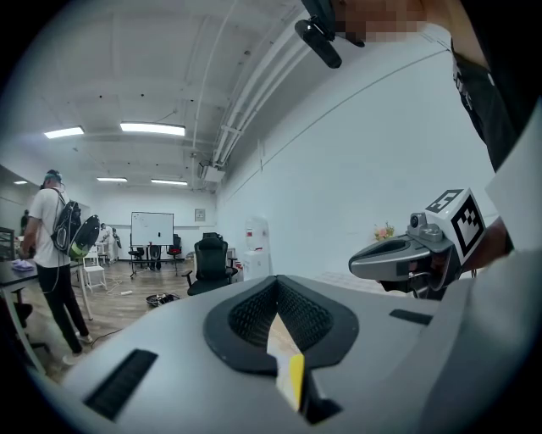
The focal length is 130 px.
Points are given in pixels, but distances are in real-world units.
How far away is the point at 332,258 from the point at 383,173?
0.720 meters

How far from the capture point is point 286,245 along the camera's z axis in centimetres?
143.5

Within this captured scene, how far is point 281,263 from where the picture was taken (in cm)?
149.2

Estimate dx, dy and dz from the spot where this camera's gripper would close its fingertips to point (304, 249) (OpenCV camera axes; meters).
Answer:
(0.308, 0.289, 1.097)

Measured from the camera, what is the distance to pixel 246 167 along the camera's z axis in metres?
2.604

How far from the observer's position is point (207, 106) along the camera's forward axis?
1.943 meters

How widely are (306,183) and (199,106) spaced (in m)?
1.944

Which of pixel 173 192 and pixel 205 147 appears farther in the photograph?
pixel 173 192

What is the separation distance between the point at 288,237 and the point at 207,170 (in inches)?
122.79

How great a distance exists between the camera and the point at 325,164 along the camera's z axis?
1.037m

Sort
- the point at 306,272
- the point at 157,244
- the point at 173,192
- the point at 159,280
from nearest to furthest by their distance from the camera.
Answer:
the point at 306,272, the point at 159,280, the point at 157,244, the point at 173,192

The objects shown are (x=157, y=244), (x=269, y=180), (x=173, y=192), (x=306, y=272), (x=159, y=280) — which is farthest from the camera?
(x=173, y=192)

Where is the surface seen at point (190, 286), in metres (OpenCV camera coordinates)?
(-1.063, 0.951, 1.390)

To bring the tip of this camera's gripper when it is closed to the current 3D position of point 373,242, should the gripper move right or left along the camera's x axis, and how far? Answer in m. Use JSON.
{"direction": "right", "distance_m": 0.648}

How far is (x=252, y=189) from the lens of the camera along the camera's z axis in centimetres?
226.1

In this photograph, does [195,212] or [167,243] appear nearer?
[167,243]

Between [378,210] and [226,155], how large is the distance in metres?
2.832

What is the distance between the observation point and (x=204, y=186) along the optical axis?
4.959 metres

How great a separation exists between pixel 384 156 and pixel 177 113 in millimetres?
3386

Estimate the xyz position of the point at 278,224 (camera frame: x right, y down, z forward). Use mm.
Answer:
(77, 120, 1591)

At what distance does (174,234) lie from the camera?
4339mm

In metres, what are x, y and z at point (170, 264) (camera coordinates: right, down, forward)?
(-3.668, 1.825, 3.763)

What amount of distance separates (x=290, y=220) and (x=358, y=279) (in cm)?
87.6

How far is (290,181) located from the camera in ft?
4.649

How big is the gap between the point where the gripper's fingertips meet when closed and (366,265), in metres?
0.105

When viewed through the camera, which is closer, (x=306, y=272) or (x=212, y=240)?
(x=306, y=272)

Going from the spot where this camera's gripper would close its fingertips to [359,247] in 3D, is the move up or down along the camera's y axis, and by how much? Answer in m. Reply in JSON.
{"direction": "down", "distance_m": 0.171}
